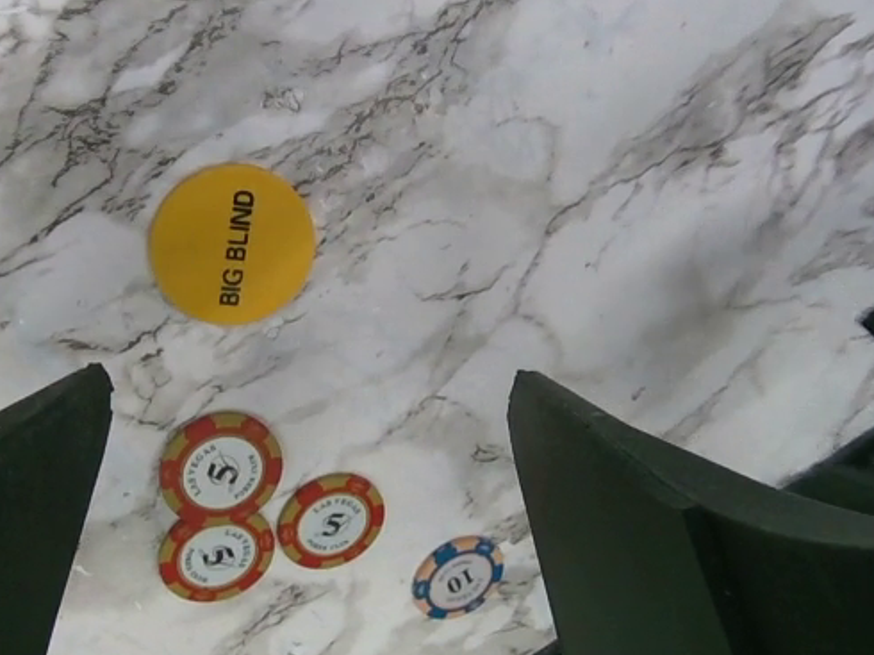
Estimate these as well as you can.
### Compute the depth of the yellow button @ (232, 247) in camera coordinates.
A) 4.5 in
B) 7.9 in
B

### Along the viewing direction, how far away is the blue-white chip @ (459, 577)?
A) 18.2 in
B) 48.3 in
C) 29.7 in
D) 11.2 in
D

### In the real world, how wide is the yellow button @ (232, 247)?
A) 3.5 in
B) 1.9 in
B

